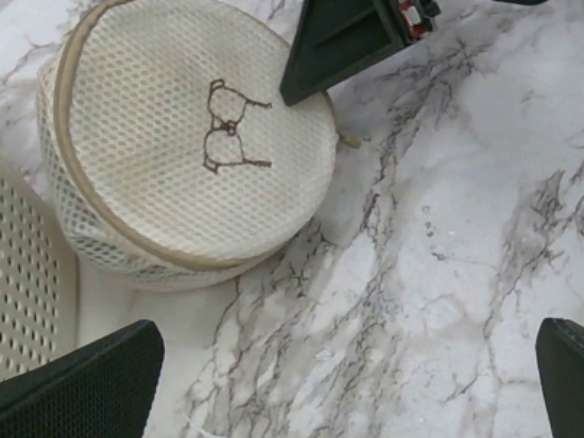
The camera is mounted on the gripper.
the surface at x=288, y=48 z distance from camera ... 0.402 metres
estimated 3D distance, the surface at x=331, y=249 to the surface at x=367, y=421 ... 0.116 metres
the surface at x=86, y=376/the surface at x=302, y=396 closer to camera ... the surface at x=86, y=376
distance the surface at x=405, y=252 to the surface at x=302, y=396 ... 0.115 metres
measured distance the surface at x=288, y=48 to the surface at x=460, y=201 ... 0.152 metres
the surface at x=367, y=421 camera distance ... 0.366 metres
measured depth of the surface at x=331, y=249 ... 0.421 metres
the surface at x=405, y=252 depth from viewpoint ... 0.412 metres
